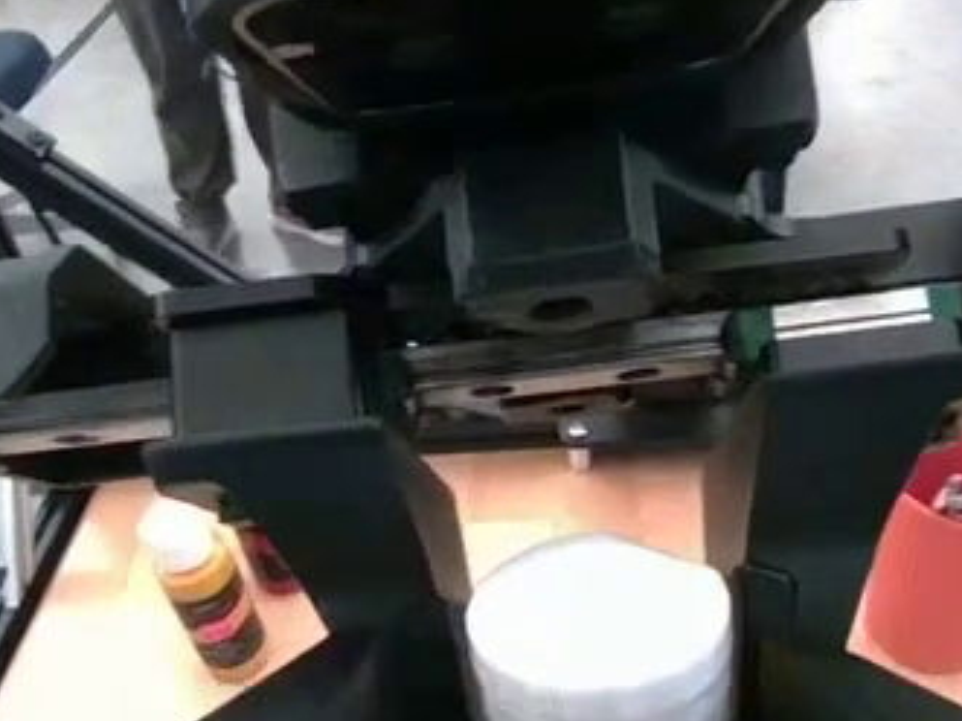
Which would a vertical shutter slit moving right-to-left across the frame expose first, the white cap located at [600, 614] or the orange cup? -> The orange cup
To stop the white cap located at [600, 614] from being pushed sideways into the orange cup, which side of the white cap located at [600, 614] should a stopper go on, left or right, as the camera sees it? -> Right
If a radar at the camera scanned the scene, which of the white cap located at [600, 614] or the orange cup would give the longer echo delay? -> The orange cup
